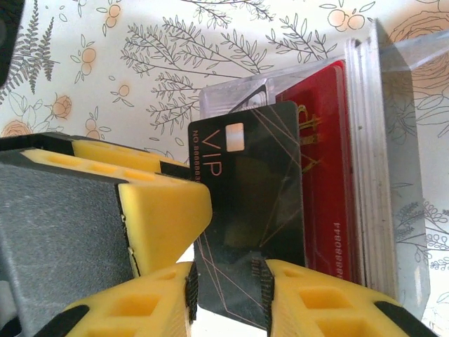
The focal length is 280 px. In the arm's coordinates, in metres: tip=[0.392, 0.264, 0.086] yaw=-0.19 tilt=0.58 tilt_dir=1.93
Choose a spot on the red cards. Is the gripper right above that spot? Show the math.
Red cards: at (326, 161)
Where the gripper would land: (241, 261)
Error right in the image ~ 0.033 m
Error up in the image ~ 0.037 m
Image right, in the arm's axes = (cos(yaw), sin(yaw)) = (cos(-0.19), sin(-0.19)) = (0.982, -0.189)
Image up, in the arm's axes = (-sin(yaw), cos(yaw)) = (0.189, 0.982)
Move = error right * image right + error up * image up = 0.033 * (0.982, -0.189) + 0.037 * (0.189, 0.982) = (0.039, 0.030) m
Goal = tip + move = (0.392, 0.264) + (0.039, 0.030) = (0.431, 0.294) m
Distance to move = sqrt(0.039**2 + 0.030**2) = 0.049 m
Lined up (within 0.02 m)? 0.049 >= 0.02, so no
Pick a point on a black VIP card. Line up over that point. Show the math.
Black VIP card: at (249, 190)
Where the gripper would land: (241, 261)
Error right in the image ~ 0.005 m
Error up in the image ~ 0.027 m
Image right, in the arm's axes = (cos(yaw), sin(yaw)) = (cos(-0.19), sin(-0.19)) = (0.982, -0.189)
Image up, in the arm's axes = (-sin(yaw), cos(yaw)) = (0.189, 0.982)
Move = error right * image right + error up * image up = 0.005 * (0.982, -0.189) + 0.027 * (0.189, 0.982) = (0.010, 0.026) m
Goal = tip + move = (0.392, 0.264) + (0.010, 0.026) = (0.402, 0.290) m
Distance to move = sqrt(0.010**2 + 0.026**2) = 0.028 m
Lined up before moving (within 0.02 m)? 0.028 >= 0.02, so no
